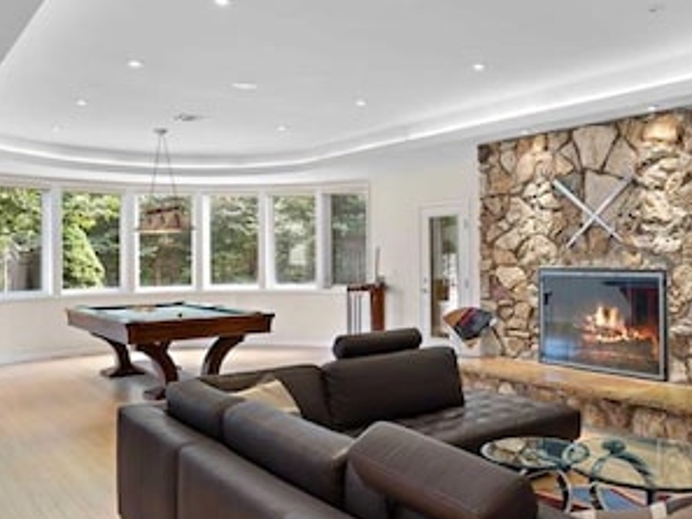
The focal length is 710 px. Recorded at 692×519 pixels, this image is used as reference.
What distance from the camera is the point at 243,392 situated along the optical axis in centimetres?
364

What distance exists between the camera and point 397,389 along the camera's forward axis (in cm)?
409

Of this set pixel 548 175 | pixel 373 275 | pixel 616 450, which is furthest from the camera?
pixel 373 275

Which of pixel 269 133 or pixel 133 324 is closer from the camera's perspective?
pixel 133 324

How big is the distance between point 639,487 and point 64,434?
15.2 feet

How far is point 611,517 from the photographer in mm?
1727

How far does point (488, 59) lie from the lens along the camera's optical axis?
4944mm

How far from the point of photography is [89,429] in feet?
19.5

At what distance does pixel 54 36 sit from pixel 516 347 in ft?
14.8

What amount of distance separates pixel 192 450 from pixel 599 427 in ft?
11.5

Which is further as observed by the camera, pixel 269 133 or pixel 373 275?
pixel 373 275

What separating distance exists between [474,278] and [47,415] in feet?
15.0

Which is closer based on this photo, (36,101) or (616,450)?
(616,450)

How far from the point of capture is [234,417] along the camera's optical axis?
9.24ft

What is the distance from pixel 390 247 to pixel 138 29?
568 cm

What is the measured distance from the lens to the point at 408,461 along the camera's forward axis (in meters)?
1.78

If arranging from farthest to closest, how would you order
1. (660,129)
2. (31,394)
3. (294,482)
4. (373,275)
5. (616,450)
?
1. (373,275)
2. (31,394)
3. (660,129)
4. (616,450)
5. (294,482)

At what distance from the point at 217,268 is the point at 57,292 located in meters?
2.15

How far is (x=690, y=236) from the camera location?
505 cm

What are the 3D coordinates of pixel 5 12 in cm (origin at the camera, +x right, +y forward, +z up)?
(-150, 354, 112)

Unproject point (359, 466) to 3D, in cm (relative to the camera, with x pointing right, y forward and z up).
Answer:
(5, 191, -55)

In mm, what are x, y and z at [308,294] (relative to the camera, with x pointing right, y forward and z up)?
(-484, 10770, -522)

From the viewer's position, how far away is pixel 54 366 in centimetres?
915
